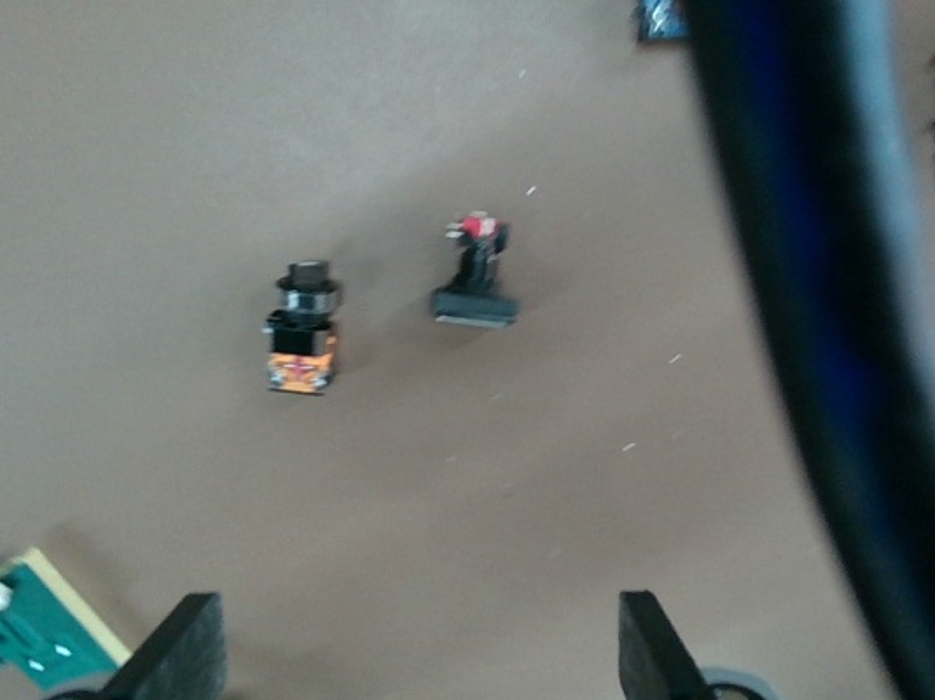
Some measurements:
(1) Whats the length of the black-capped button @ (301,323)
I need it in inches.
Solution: 3.1 inches.
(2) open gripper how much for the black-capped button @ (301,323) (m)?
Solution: 0.042 meters.
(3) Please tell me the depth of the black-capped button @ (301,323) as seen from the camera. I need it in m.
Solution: 0.399 meters.
